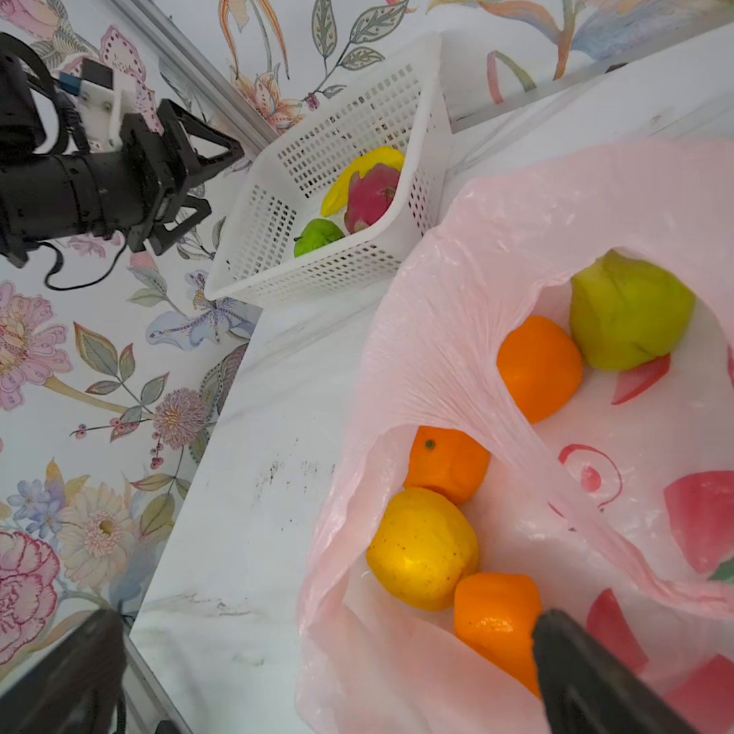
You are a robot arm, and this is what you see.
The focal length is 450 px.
From the fingertips, the nearer of the green fruit at (631,303) and the yellow fruit at (421,555) is the yellow fruit.
